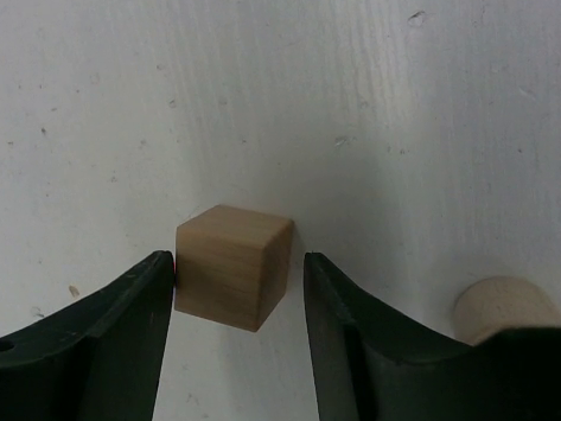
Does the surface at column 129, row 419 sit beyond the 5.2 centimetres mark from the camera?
Yes.
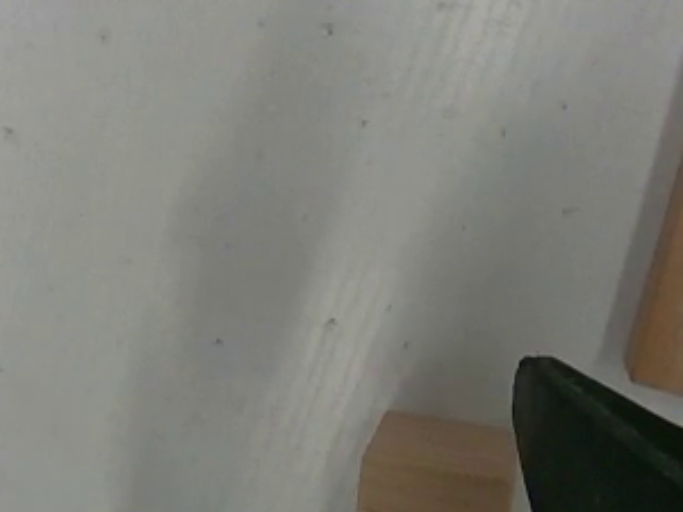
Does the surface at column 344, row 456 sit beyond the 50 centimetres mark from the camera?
No.
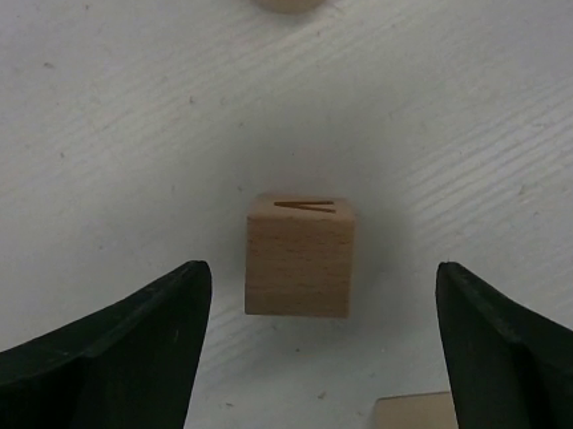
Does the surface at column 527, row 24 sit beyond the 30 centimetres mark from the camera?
No.
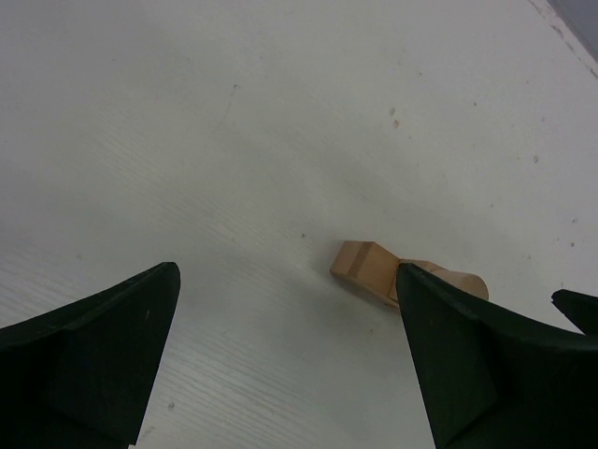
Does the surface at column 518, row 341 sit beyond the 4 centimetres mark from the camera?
Yes.
